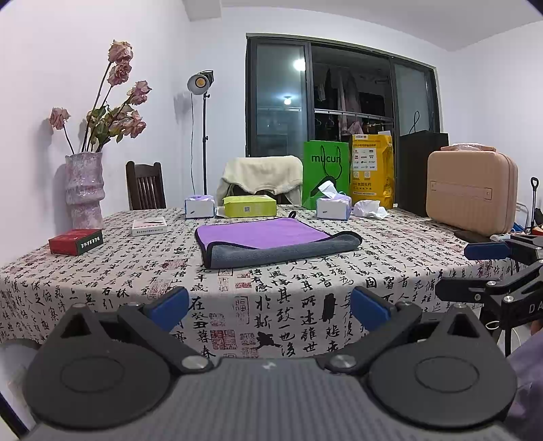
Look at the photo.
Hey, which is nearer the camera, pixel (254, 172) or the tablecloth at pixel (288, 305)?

The tablecloth at pixel (288, 305).

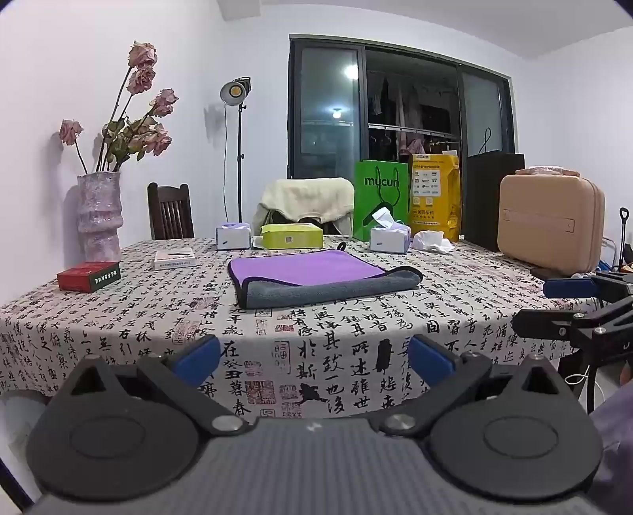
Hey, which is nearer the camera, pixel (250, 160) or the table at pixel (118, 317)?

The table at pixel (118, 317).

